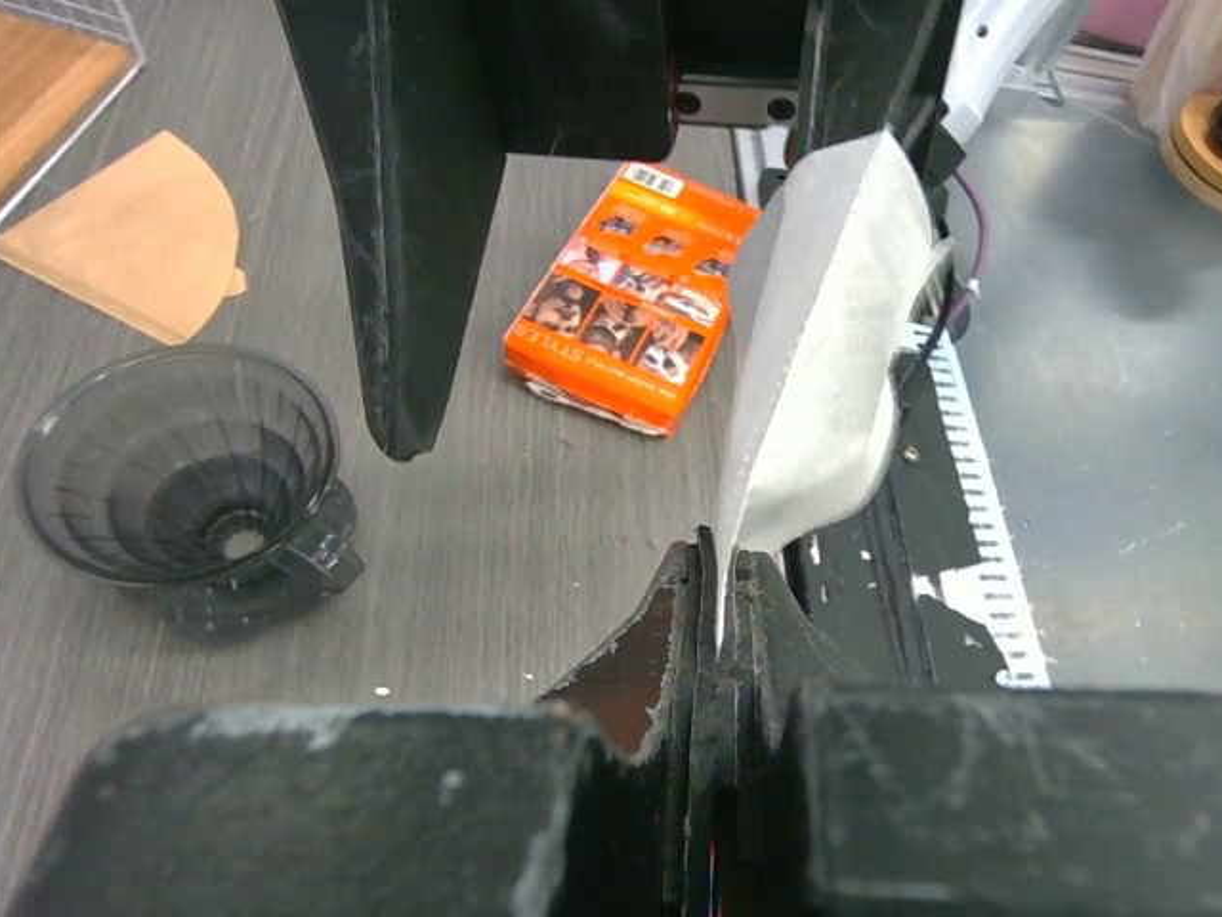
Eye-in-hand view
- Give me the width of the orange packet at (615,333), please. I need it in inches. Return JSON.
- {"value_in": 4.1}
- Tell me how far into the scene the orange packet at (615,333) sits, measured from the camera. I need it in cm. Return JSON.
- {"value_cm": 45.5}
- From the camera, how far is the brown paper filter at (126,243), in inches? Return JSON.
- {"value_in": 17.2}
